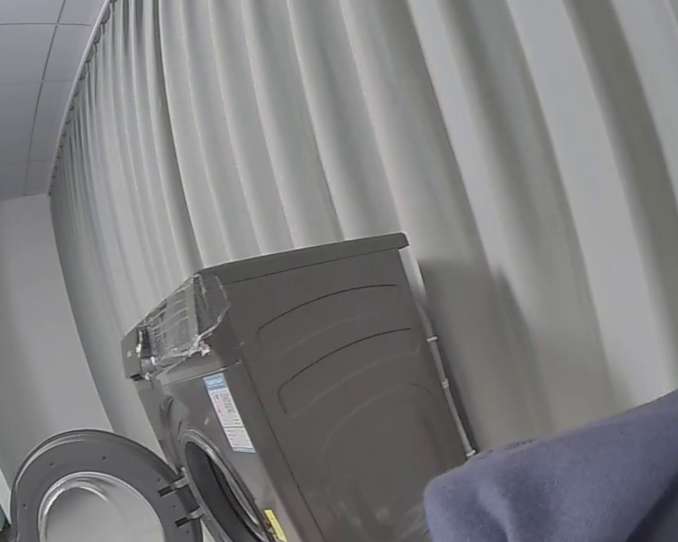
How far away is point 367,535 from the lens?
569 millimetres

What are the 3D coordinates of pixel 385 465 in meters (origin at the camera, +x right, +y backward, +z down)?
(0.059, -0.632, 0.307)

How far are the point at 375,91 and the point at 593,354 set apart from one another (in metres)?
0.745

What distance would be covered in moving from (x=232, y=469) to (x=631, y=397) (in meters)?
0.739

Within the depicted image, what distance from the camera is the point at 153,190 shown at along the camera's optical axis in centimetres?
191.7

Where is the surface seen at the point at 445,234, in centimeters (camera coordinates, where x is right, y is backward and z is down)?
(22.5, -89.6, -8.2)

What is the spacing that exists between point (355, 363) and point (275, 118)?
84.7cm

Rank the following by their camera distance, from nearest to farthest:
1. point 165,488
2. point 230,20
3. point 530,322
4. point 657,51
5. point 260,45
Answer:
1. point 657,51
2. point 530,322
3. point 165,488
4. point 260,45
5. point 230,20

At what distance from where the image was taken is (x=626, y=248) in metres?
0.599

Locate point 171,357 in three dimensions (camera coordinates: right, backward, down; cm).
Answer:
(-25.3, -63.8, 11.9)

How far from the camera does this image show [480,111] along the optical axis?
763 mm

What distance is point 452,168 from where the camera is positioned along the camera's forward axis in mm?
901

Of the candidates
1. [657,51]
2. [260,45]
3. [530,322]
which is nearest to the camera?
[657,51]

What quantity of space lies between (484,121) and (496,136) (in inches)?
1.50

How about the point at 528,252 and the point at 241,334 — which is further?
the point at 528,252

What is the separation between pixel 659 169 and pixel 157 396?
1010mm

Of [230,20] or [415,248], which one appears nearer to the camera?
[415,248]

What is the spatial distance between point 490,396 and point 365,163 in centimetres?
63.5

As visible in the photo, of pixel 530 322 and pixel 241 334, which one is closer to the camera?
pixel 241 334

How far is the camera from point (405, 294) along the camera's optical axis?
2.509 feet

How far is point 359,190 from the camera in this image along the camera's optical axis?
1.055 m

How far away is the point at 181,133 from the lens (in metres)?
1.670

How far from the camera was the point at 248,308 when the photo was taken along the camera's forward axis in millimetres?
578
